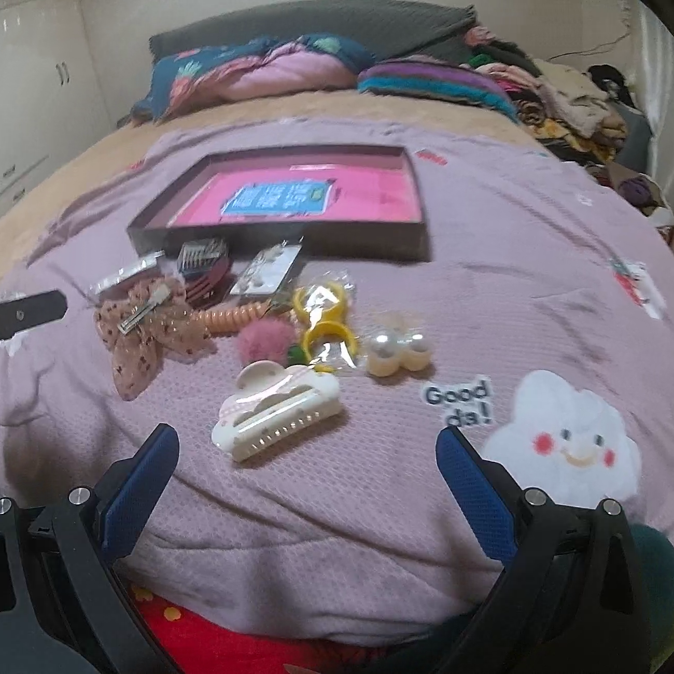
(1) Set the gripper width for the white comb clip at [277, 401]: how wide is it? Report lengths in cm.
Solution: Roughly 4.5 cm.
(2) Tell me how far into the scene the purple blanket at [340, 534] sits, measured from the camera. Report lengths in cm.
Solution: 14.9 cm, roughly.
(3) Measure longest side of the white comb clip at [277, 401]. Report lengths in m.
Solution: It comes to about 0.071 m.
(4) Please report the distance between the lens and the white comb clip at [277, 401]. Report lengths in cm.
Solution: Close to 17.1 cm.
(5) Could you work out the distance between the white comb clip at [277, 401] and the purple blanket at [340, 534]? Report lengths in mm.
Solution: Best guess: 83 mm.
